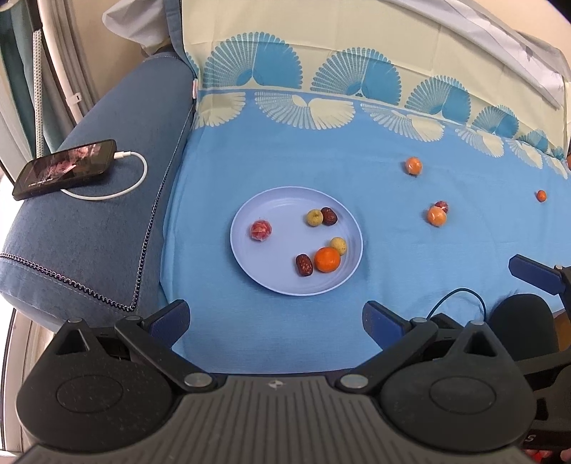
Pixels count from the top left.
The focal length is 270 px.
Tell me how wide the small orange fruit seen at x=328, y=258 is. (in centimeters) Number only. 3.8
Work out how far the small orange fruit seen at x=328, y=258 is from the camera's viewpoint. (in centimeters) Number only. 36.4
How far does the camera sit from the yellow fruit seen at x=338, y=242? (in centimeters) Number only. 38.5
